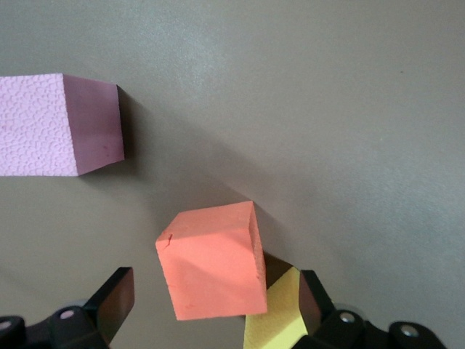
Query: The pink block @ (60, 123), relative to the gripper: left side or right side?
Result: left
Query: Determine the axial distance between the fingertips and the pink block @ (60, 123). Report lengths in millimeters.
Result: 10 mm
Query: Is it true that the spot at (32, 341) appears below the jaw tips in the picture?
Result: yes
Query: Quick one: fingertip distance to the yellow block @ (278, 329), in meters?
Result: 0.059 m
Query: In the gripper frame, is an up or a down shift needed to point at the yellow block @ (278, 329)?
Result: down
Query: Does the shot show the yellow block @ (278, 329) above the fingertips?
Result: no
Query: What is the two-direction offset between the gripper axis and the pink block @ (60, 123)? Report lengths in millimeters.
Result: 93 mm left; 94 mm up
